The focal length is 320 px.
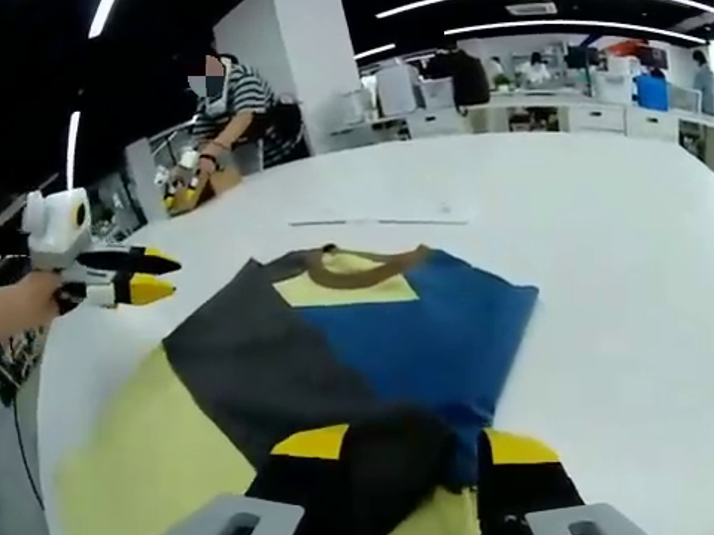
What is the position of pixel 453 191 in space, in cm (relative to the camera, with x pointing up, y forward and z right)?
(11.4, 44.2, 14.0)

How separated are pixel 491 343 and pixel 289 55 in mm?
3092

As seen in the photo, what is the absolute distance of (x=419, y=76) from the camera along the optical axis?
6.812ft

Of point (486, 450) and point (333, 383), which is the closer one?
point (486, 450)

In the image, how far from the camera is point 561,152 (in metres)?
0.502

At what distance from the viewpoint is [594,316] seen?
0.556 feet

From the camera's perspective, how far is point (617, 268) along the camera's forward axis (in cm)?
19.7

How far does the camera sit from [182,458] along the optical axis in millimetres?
163

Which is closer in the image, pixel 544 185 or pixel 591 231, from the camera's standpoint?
pixel 591 231

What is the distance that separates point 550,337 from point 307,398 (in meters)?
0.160

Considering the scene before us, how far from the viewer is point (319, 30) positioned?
2.588 m

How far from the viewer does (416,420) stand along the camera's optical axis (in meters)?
0.141

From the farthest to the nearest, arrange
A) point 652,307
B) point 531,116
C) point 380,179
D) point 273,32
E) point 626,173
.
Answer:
point 531,116, point 273,32, point 380,179, point 626,173, point 652,307

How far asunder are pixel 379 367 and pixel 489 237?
19.0 centimetres

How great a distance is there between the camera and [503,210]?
1.132 feet

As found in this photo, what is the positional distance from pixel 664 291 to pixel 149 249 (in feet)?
1.557

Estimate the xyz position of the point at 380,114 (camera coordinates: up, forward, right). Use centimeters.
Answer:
(127.6, 240.4, 15.8)

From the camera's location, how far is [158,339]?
0.326 meters

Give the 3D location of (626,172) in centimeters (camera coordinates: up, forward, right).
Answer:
(16.8, 35.9, 43.0)

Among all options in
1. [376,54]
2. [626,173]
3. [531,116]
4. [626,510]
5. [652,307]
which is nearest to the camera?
[626,510]

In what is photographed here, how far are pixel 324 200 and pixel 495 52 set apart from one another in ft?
19.162

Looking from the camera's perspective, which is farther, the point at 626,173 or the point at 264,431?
the point at 626,173

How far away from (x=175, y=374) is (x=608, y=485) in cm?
32.0
